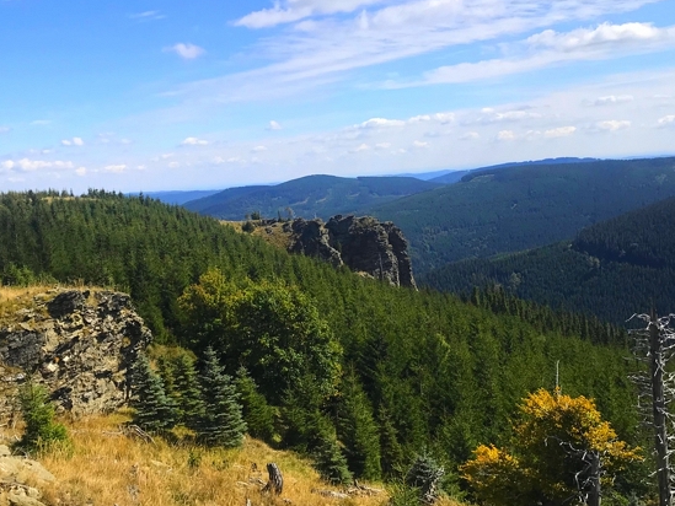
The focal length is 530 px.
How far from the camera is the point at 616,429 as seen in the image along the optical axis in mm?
47382

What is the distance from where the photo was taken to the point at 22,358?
80.4 ft

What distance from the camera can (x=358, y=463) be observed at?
3453 centimetres

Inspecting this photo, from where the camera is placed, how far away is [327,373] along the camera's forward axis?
145ft

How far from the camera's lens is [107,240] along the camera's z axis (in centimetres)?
7588

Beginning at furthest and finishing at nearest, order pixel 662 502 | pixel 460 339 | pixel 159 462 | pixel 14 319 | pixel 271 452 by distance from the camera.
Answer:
pixel 460 339, pixel 271 452, pixel 14 319, pixel 159 462, pixel 662 502

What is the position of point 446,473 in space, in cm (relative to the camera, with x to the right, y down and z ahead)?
(672, 1348, 3274)

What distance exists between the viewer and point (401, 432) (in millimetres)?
45092

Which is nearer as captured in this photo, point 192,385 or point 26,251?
point 192,385

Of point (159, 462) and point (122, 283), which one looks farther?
point (122, 283)

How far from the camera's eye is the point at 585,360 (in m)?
73.2

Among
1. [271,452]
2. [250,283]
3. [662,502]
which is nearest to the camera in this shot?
[662,502]

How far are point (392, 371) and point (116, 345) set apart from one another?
30.7 metres

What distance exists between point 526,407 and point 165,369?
24.5m

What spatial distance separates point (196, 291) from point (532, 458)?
1624 inches

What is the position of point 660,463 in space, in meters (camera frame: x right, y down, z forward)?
(9.01, 5.87, 14.76)

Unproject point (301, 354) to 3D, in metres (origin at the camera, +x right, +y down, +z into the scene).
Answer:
(-2.80, 8.12, 42.85)

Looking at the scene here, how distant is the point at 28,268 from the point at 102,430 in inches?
1603

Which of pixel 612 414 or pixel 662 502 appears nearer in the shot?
pixel 662 502

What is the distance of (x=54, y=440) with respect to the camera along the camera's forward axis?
16.5 metres

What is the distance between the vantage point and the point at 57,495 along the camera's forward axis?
1081 centimetres

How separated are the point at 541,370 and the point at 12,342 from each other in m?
56.4

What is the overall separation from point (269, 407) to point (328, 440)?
741 cm
